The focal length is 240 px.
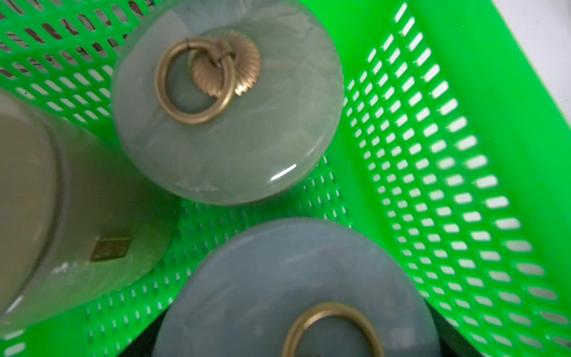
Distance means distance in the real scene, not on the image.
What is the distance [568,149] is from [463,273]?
0.194 ft

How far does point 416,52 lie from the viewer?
9.1cm

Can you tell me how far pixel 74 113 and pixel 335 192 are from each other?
0.17 metres

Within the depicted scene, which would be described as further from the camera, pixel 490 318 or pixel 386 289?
pixel 490 318

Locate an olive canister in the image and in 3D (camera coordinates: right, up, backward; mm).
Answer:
(21,197), at (-73, -5, -70)

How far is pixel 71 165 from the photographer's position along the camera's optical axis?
0.08m

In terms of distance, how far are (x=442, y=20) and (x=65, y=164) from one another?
5.36 inches

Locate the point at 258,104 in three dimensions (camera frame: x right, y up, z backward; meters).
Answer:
(-0.008, 0.021, -0.072)

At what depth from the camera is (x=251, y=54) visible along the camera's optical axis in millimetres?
71

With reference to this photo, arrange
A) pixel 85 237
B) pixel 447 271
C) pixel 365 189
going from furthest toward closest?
pixel 365 189
pixel 447 271
pixel 85 237

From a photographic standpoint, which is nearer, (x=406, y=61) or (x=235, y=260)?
(x=235, y=260)

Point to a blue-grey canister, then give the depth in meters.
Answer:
(258, 288), 0.062 meters

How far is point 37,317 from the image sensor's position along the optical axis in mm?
84

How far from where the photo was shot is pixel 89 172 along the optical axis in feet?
0.29

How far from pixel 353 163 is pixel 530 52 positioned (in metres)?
0.18

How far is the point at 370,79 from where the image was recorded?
0.12 m

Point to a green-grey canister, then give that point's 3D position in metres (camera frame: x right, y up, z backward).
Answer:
(258, 136), at (-0.008, 0.012, -0.072)

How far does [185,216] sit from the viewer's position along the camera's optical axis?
15.9 cm

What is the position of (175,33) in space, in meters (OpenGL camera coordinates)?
(-0.034, 0.042, -0.074)

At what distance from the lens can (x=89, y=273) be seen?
0.09 m
